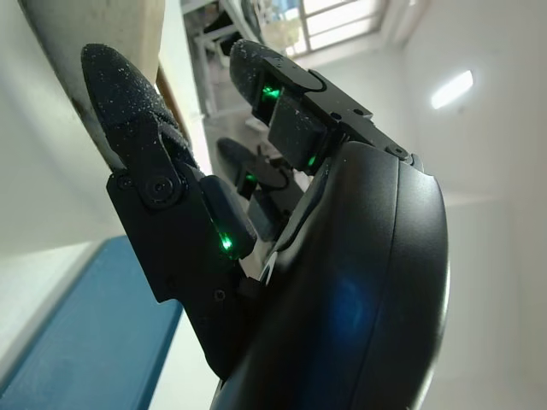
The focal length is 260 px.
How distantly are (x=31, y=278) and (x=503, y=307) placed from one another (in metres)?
3.84

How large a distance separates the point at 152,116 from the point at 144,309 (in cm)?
35.1

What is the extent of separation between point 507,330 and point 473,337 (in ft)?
1.16

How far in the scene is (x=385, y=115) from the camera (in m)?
3.58

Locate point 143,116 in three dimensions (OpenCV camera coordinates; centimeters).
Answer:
(-3.6, -2.5, 7.5)

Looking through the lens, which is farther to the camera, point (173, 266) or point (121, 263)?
point (121, 263)

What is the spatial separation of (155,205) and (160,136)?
0.02 m

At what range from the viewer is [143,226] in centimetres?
7.3

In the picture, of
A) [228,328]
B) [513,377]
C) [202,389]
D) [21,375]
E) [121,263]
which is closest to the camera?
[228,328]

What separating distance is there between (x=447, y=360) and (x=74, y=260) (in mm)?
3734

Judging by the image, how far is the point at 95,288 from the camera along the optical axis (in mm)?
285

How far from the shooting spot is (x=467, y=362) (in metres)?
2.74

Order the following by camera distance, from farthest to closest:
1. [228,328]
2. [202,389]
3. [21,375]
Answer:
1. [202,389]
2. [21,375]
3. [228,328]

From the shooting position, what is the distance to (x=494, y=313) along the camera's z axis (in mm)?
2708

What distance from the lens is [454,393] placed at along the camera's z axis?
2730 mm

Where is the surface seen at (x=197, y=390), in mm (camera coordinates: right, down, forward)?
(-115, 319, 432)

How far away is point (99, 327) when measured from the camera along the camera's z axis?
0.28 meters

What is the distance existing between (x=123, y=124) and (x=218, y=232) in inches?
1.62

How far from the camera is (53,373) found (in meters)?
0.23

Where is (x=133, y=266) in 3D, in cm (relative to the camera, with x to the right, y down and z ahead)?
(-17.6, 8.5, 34.1)

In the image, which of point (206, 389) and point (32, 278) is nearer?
point (32, 278)

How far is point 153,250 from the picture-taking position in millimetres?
73

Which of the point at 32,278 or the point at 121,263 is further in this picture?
the point at 121,263
